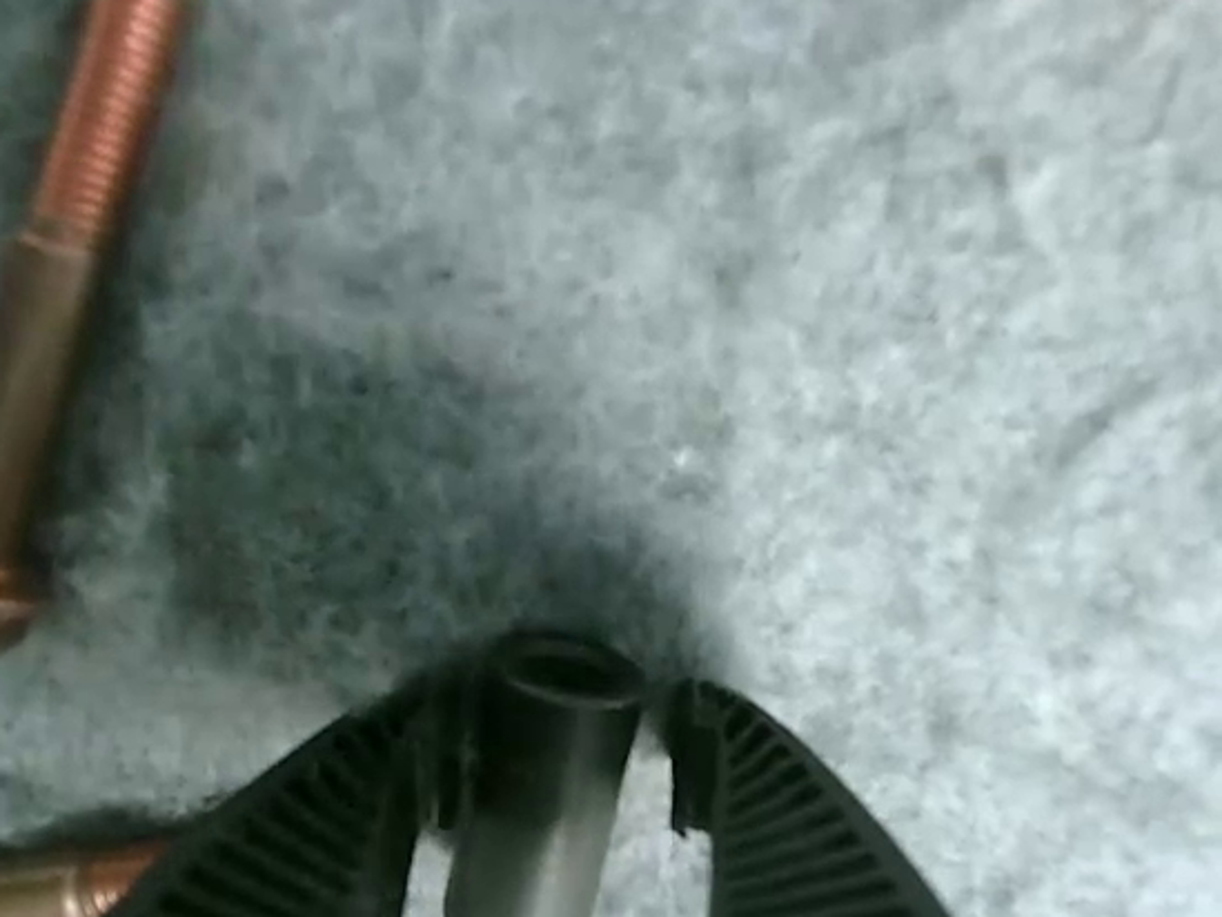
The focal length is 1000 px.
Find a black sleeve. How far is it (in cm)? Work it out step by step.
Pixel: (537, 833)
Edge pixels: (469, 782), (614, 819)
Size in the image = sqrt((614 - 469)^2 + (819 - 782)^2) = 150 px
True size: about 1.6 cm
Depth = focal length * true size / size in the image = 1000 * 1.6 / 150 = 10.7 cm
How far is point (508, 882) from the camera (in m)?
0.107
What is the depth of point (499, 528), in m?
0.110
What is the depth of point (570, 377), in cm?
10.5
